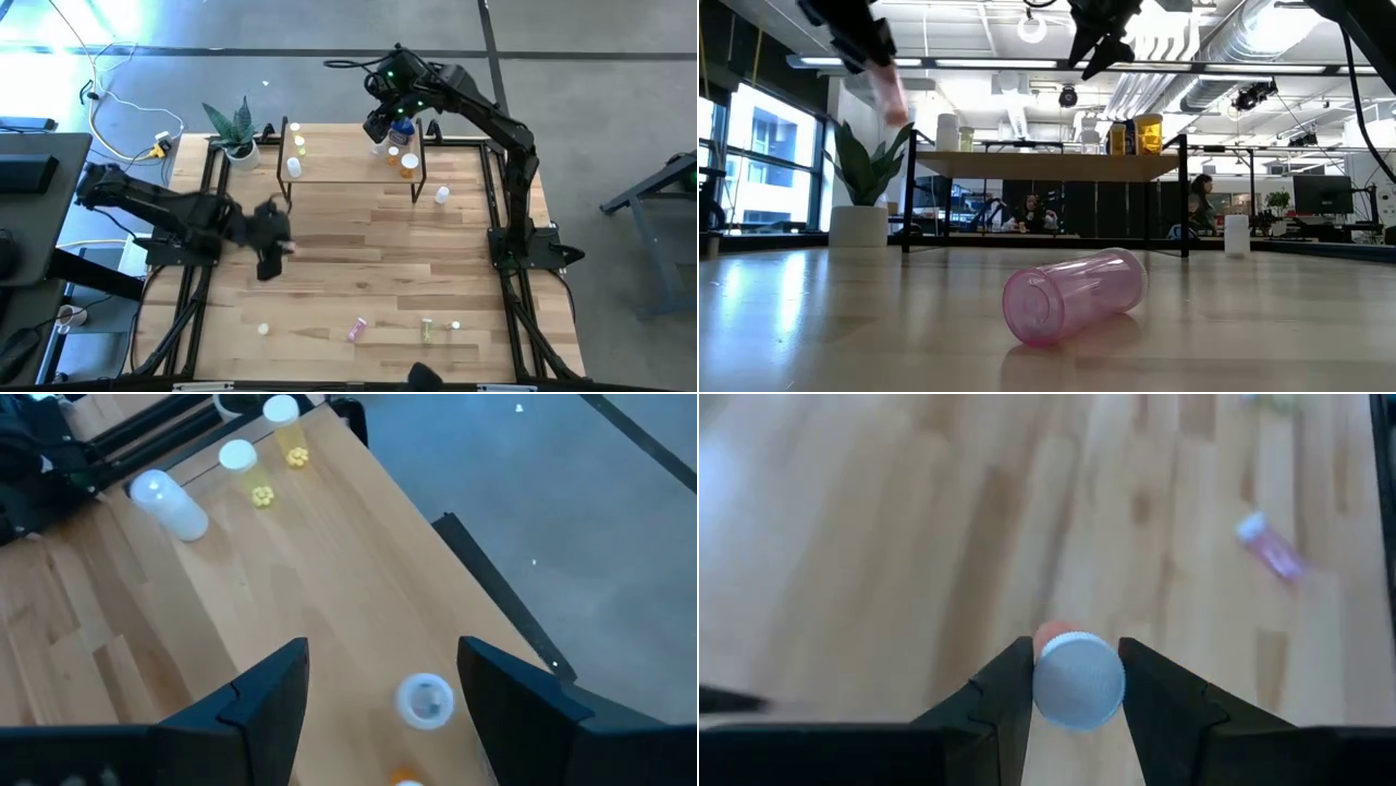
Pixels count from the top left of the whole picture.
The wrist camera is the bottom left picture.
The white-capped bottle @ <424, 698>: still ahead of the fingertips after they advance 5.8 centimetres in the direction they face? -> yes
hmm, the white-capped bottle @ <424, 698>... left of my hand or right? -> right
